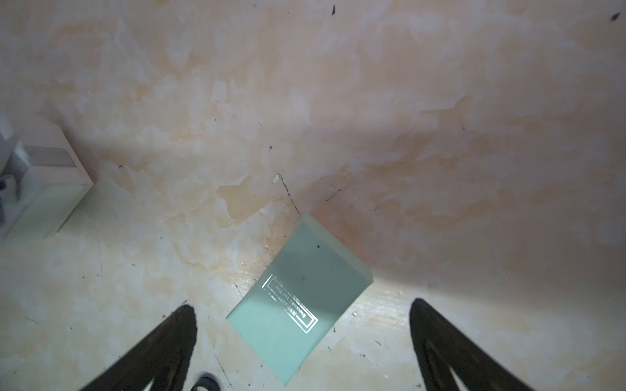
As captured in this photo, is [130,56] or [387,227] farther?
[130,56]

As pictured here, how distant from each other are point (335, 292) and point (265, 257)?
0.062m

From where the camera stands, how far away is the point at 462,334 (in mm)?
79

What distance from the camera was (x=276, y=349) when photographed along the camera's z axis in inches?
5.11

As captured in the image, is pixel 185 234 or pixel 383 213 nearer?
pixel 383 213

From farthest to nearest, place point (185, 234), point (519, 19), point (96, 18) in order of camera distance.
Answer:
point (96, 18)
point (185, 234)
point (519, 19)

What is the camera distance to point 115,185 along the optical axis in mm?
193

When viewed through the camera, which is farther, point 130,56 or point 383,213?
point 130,56

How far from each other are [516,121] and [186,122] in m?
0.225

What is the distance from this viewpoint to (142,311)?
187mm

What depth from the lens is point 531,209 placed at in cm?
12.6

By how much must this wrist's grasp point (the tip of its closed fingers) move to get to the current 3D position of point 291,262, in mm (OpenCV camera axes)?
(-9, -10, 33)

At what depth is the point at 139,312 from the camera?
18.8cm

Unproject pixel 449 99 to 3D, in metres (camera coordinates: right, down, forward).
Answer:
(0.090, -0.051, 0.135)

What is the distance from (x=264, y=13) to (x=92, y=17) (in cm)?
17.0

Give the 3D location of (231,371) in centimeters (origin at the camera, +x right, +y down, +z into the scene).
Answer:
(-5.6, 13.2, 16.9)

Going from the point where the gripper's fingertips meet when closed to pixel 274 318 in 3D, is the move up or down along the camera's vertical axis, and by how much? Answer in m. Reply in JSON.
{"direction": "down", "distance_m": 0.022}

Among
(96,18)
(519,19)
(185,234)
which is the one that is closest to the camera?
(519,19)

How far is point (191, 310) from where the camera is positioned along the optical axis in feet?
0.288

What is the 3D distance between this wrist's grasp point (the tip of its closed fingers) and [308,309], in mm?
33

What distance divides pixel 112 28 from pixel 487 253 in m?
0.333

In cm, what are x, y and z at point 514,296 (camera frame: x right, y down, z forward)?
(12.3, 5.9, 12.8)

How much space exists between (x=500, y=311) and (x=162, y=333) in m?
0.174

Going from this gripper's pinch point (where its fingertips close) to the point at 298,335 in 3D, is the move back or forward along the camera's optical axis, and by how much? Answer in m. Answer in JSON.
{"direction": "forward", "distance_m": 0.031}

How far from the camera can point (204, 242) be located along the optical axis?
0.174 meters

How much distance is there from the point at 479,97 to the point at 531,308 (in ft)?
0.387

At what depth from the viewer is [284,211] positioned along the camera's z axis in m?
0.159
